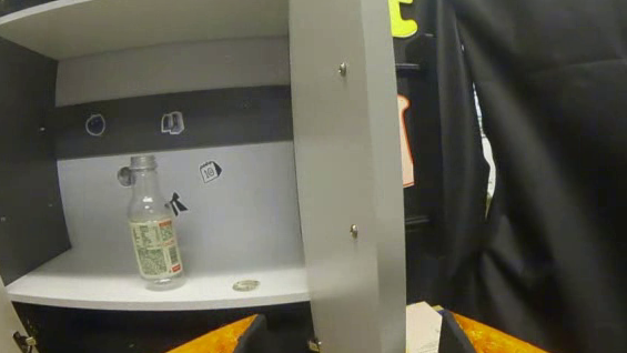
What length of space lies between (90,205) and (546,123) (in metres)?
1.115

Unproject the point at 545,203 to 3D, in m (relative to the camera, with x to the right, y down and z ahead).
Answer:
(0.595, 0.084, 0.765)

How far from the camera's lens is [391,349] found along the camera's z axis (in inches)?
6.56

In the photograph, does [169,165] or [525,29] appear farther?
[525,29]

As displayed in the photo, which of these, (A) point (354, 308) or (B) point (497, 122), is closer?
(A) point (354, 308)

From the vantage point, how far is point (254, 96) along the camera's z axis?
27.22 inches

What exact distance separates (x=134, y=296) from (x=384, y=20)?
0.520 metres

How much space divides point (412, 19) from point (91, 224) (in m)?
1.186

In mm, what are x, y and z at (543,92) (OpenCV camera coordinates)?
(589, -248, 747)

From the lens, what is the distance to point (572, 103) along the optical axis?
2.159 feet

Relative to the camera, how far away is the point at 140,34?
53.5cm

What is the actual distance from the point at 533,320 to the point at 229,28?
1120mm

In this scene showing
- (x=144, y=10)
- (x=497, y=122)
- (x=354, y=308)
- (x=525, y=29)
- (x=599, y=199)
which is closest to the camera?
(x=354, y=308)

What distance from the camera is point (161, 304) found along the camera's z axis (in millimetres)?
440

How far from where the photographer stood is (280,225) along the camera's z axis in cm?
70.2

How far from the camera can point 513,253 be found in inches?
35.45

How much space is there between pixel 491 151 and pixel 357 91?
1024mm

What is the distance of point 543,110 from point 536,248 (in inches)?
16.68

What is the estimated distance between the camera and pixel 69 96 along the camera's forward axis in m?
0.617

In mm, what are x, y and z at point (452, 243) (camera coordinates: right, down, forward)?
(425, 239, 1010)

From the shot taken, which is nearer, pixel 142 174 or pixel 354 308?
pixel 354 308

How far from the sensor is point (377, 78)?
0.480 feet

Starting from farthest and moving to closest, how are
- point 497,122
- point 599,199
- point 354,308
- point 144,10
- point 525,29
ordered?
point 497,122 > point 525,29 > point 599,199 > point 144,10 > point 354,308
